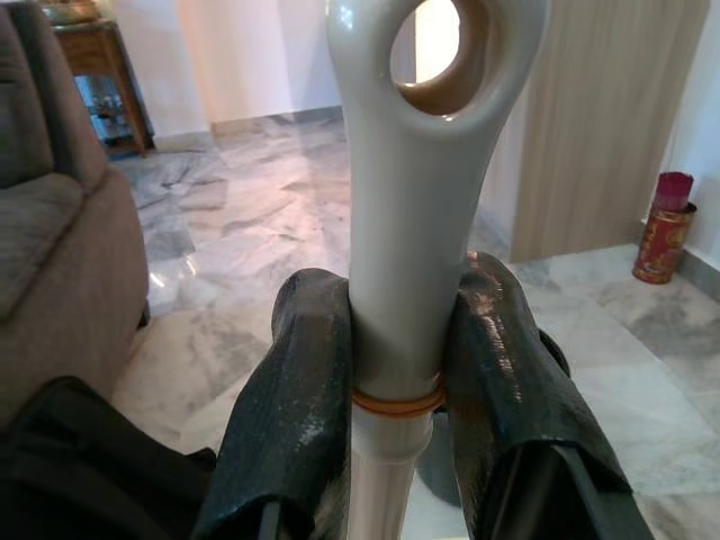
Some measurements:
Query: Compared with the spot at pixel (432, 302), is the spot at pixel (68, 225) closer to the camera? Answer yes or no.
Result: no
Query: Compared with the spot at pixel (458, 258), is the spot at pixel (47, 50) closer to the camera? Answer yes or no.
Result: no
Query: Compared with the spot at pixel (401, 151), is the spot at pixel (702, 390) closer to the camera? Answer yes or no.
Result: no
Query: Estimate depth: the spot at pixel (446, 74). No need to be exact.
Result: 6 centimeters
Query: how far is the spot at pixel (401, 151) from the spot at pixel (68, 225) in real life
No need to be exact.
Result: 103 centimeters
